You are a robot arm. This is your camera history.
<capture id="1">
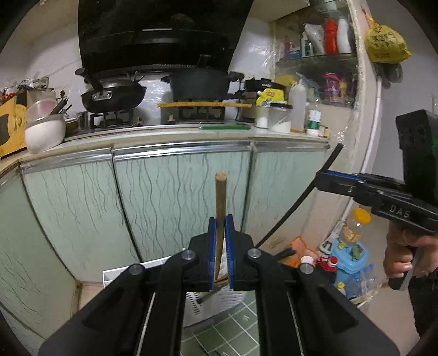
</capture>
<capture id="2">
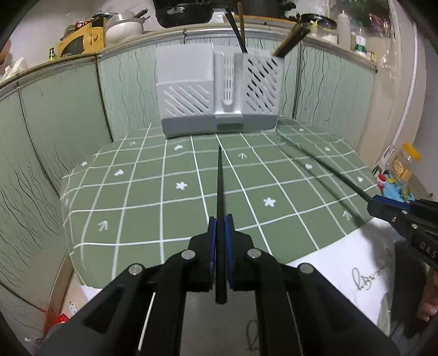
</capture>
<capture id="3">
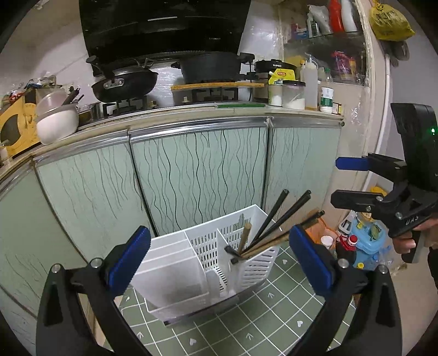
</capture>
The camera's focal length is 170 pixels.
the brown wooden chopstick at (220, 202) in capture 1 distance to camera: 107 millimeters
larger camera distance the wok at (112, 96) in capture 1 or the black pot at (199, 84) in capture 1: the black pot
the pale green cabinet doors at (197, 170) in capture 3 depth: 547 millimeters
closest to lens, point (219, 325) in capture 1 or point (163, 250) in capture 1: point (219, 325) in capture 1
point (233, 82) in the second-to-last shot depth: 268 millimeters
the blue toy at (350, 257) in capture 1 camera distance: 629 millimeters
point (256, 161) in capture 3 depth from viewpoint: 589 millimeters
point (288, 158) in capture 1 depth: 619 millimeters
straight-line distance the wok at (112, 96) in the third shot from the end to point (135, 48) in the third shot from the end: 414 millimeters
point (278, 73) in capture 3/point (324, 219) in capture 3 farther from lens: point (324, 219) in capture 3
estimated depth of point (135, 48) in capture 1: 613 millimeters
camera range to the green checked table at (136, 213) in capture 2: 172 millimeters
